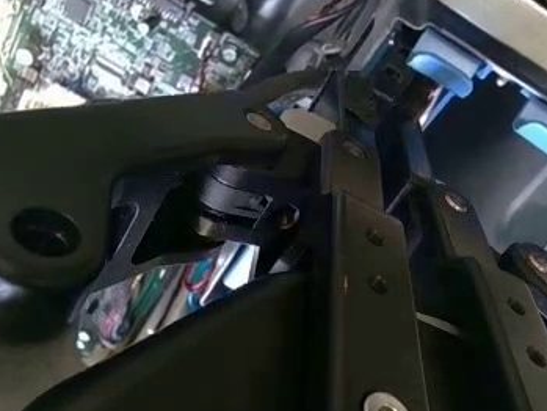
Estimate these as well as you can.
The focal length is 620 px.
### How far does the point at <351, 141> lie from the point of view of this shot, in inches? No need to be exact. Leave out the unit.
5

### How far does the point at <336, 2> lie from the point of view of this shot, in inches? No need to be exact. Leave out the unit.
8

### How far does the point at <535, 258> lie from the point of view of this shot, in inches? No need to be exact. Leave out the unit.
4

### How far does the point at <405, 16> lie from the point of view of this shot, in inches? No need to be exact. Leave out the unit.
6

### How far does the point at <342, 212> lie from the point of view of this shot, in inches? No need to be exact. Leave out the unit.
4

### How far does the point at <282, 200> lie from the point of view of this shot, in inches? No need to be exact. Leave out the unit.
4

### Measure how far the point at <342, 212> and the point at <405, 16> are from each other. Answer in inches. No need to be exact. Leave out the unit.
3

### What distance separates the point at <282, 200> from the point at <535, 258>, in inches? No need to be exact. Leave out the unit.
2

